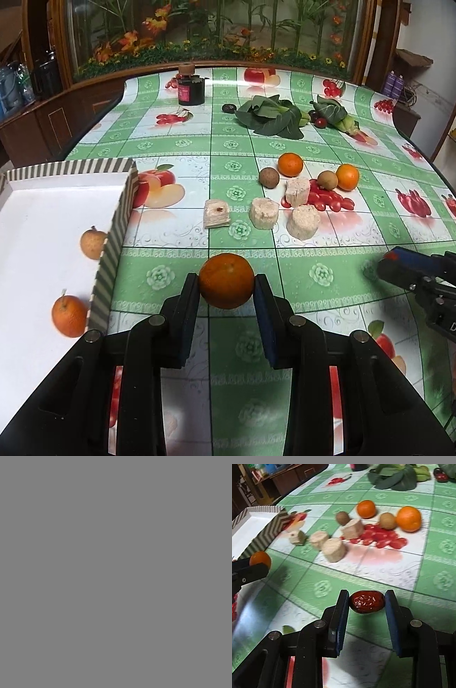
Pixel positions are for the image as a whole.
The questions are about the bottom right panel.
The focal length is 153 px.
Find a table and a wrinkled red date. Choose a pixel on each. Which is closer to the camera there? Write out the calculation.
Table: at (449, 553), depth ≈ 15.8 cm
Wrinkled red date: at (367, 601), depth ≈ 11.1 cm
Depths: 11.1 < 15.8
Closer: wrinkled red date
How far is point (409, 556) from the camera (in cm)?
17.0
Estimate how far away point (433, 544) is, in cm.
17.3
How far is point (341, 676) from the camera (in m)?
0.100
